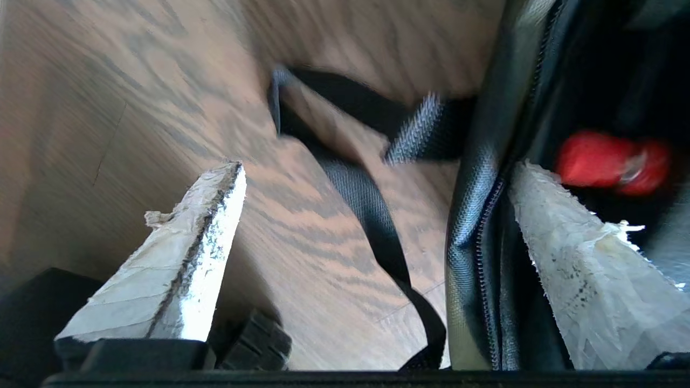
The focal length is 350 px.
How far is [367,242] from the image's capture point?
29.9 centimetres

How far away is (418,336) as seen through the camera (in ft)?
1.08

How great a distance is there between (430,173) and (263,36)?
0.15 m

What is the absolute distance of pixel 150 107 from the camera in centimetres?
30.6

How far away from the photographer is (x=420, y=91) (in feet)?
0.76

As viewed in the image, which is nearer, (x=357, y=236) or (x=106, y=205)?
(x=357, y=236)

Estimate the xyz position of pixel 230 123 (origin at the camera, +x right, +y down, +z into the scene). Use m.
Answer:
(-0.095, -0.061, 0.287)

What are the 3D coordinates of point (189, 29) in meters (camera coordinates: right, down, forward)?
(-0.118, -0.127, 0.260)

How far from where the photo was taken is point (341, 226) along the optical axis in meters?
0.30

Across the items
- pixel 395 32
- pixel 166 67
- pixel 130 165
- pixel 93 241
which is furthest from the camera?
pixel 93 241

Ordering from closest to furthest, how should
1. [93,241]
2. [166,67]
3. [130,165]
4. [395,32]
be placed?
[395,32] → [166,67] → [130,165] → [93,241]

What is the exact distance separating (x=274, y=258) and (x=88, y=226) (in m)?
0.26

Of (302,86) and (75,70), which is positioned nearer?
(302,86)

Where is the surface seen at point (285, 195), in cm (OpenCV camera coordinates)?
(-5.3, -0.2, 30.4)

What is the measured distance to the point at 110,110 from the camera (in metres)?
0.32

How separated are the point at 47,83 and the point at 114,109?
0.08m

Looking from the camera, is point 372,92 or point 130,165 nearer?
point 372,92

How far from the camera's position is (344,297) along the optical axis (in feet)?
1.11

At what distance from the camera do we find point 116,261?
1.438 ft

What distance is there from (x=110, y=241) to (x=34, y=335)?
129 millimetres

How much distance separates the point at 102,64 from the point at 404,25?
0.26 metres

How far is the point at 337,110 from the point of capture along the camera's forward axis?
0.829 feet

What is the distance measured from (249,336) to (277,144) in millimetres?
180
